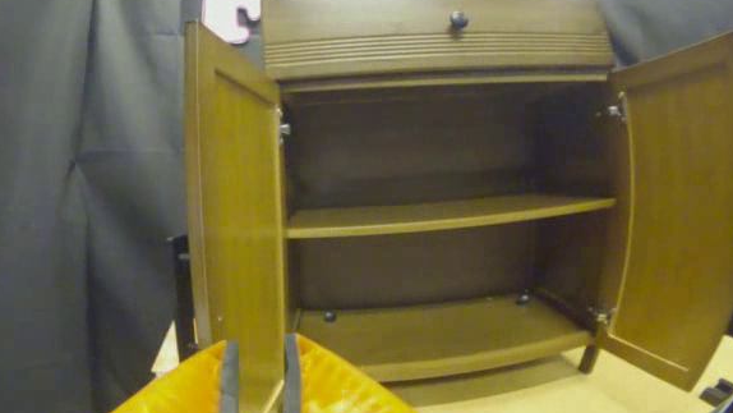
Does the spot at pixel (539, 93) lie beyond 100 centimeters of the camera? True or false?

False.

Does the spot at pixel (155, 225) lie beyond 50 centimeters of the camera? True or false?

True.

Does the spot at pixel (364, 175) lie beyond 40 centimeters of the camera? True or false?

True.

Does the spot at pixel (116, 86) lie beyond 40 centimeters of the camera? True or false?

True.

